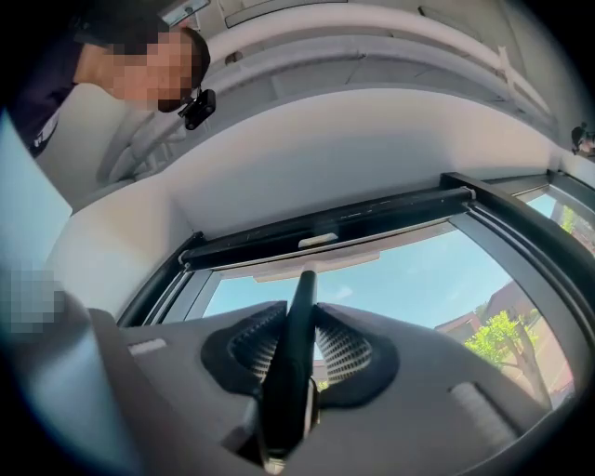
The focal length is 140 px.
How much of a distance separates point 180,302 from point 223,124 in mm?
468

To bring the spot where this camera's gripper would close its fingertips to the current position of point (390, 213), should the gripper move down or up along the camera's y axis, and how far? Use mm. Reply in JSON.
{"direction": "up", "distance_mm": 96}

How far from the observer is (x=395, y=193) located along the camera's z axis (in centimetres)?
34.6

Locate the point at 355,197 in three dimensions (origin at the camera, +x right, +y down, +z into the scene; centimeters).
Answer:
(15.1, -10.5, 36.0)

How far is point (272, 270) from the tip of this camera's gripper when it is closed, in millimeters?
287

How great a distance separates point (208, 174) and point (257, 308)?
0.406 m

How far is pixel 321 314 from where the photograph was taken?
0.096 metres

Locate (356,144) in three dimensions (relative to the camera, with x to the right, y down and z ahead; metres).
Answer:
(0.136, -0.220, 0.290)

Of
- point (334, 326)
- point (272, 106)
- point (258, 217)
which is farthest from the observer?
point (258, 217)

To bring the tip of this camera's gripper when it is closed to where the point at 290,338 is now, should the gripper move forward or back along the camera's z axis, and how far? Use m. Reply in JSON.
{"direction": "back", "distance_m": 0.023}

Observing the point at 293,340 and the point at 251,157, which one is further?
the point at 251,157

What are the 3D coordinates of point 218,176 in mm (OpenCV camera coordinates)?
(-224, -167, 344)

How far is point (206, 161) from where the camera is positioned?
1.053 ft

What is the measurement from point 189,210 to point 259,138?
0.336m

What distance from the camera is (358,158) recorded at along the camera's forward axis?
0.308 meters

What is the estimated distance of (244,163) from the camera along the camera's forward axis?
32.6 cm

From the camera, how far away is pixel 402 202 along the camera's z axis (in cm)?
24.6

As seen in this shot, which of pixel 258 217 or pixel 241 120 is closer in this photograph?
pixel 241 120

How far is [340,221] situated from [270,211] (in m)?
0.216

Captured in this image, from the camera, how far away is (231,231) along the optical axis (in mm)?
438

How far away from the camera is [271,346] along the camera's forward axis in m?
0.085

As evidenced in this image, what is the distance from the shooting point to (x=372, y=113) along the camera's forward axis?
0.247 m

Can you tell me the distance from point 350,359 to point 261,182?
0.381 m

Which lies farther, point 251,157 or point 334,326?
point 251,157

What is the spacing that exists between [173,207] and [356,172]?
23.00 inches

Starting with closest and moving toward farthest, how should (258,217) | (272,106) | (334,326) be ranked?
(334,326) < (272,106) < (258,217)

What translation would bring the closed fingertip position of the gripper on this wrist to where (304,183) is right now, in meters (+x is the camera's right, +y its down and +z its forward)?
(0.019, -0.189, 0.242)
